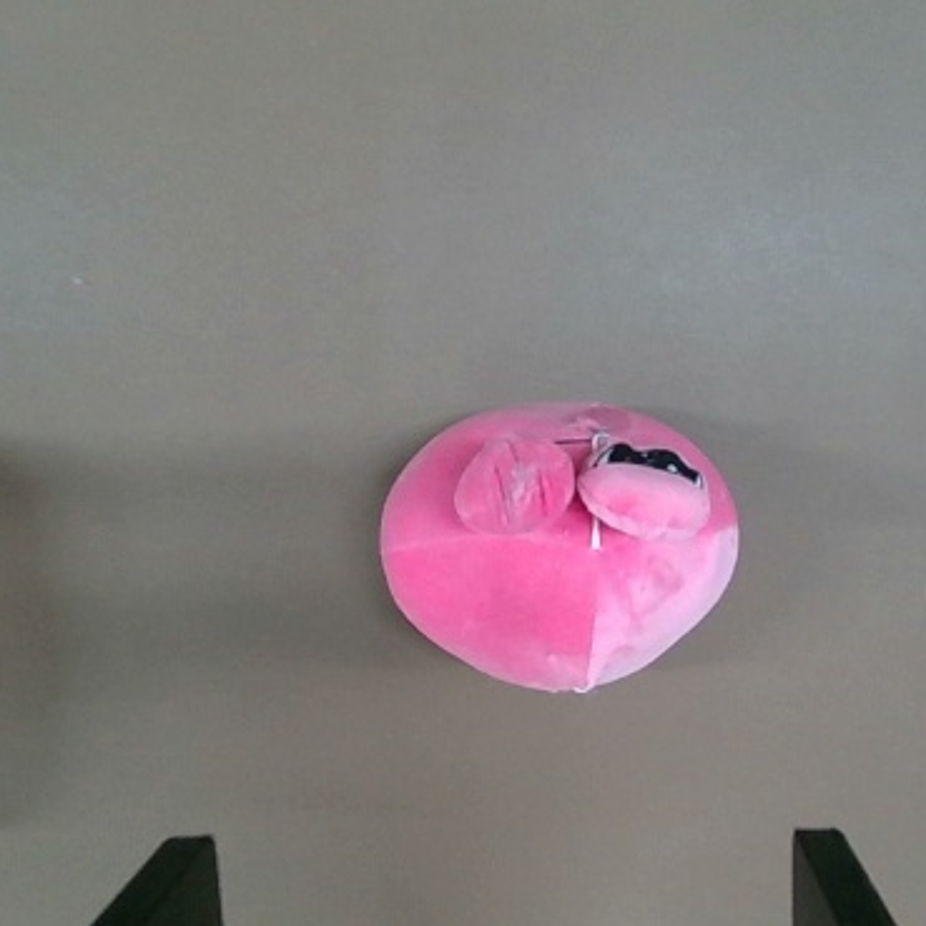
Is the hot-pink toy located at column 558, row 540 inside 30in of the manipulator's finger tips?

Yes

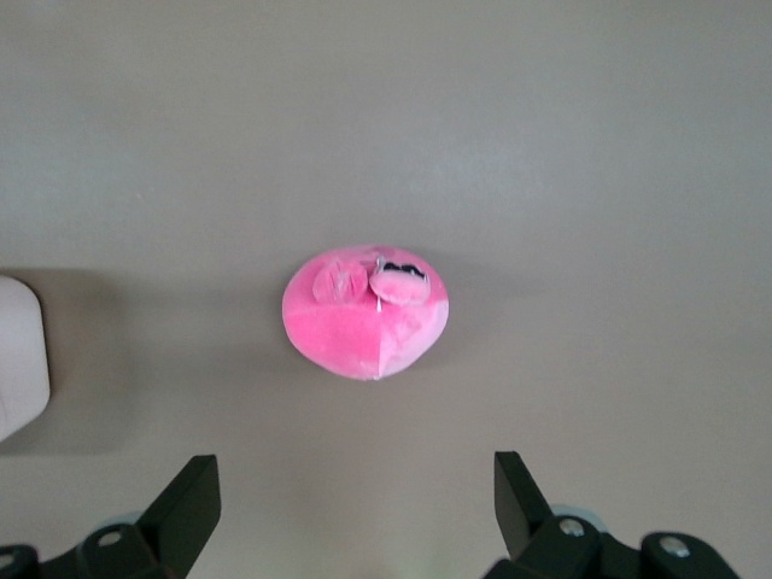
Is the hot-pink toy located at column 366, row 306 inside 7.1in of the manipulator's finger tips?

No

